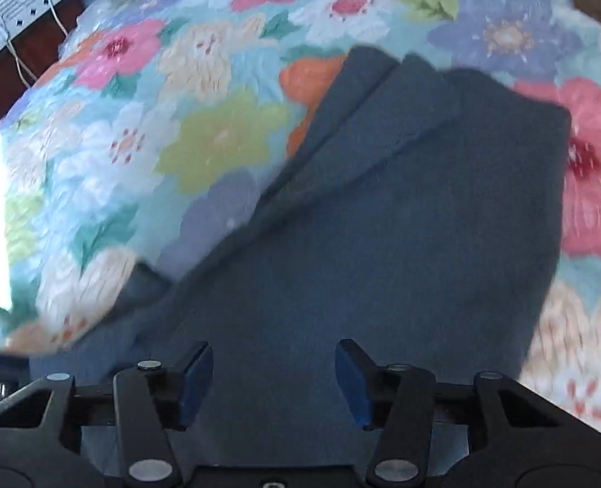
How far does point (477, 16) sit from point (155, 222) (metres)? 0.371 metres.
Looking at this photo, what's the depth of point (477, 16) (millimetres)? 350 millimetres.
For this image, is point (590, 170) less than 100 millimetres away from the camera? No.
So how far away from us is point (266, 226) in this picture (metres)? 0.274 metres.
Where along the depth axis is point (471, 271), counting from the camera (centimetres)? 22.0 centimetres.
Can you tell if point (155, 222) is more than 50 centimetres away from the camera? No.
